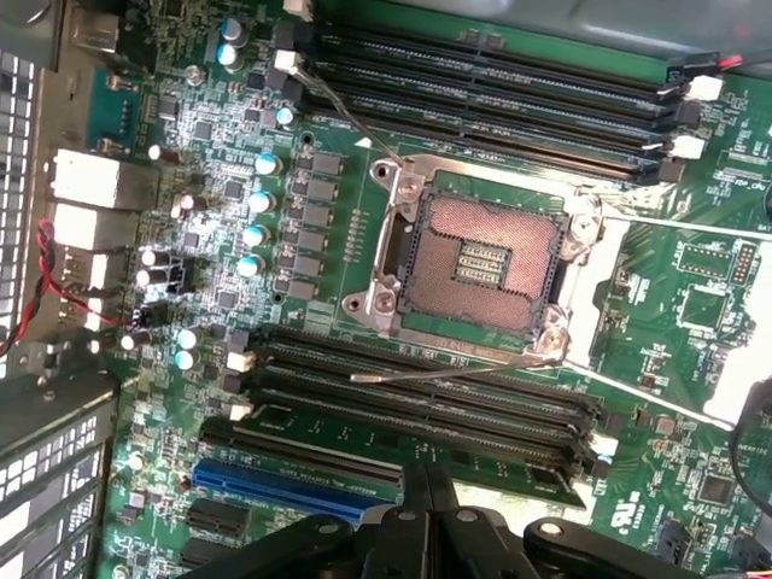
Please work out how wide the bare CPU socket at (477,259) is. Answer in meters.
0.058 meters
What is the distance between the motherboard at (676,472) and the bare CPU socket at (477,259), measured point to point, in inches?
5.0 inches
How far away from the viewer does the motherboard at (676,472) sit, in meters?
0.202 meters
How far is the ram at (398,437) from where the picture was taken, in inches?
7.9 inches
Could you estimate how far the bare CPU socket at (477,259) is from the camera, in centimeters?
19.5 centimeters
